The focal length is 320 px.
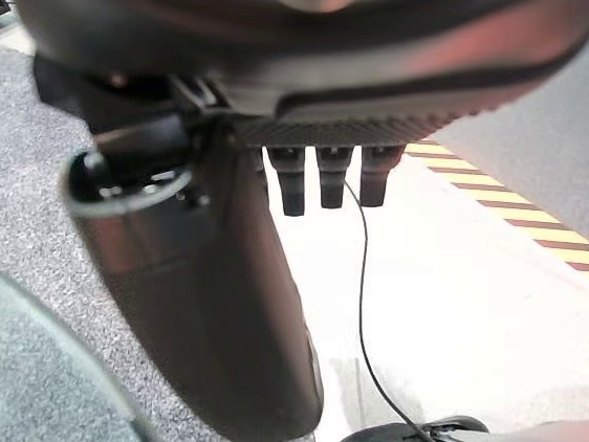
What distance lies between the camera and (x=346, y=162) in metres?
0.140

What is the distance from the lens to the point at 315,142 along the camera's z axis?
0.251 feet

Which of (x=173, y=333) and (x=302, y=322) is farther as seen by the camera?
(x=302, y=322)

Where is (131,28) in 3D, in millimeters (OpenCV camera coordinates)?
(-20, -24, 41)

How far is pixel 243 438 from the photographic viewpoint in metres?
0.074

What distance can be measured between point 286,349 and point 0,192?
68.1 centimetres

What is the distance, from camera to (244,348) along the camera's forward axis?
0.061 m

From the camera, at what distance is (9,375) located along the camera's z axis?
0.350 feet

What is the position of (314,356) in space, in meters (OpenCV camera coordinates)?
(0.006, 0.040, 0.091)

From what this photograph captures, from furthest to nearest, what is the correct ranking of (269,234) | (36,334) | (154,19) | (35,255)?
(35,255)
(36,334)
(269,234)
(154,19)

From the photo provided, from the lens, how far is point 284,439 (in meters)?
0.080

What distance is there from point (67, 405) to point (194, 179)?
0.336 ft

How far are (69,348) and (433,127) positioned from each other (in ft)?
0.443

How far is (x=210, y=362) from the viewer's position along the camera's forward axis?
0.196 ft

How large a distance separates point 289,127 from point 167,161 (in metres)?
0.023

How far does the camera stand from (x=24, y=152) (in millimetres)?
603

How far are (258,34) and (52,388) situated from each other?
12.5cm

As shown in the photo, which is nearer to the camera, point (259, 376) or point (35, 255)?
point (259, 376)

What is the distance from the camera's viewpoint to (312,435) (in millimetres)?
379

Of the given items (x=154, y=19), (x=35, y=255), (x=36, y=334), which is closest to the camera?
(x=154, y=19)

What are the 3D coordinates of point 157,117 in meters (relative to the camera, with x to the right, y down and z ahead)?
(-0.020, -0.015, 0.048)

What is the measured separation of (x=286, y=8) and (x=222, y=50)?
0.034 ft

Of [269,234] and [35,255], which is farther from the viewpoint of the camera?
[35,255]
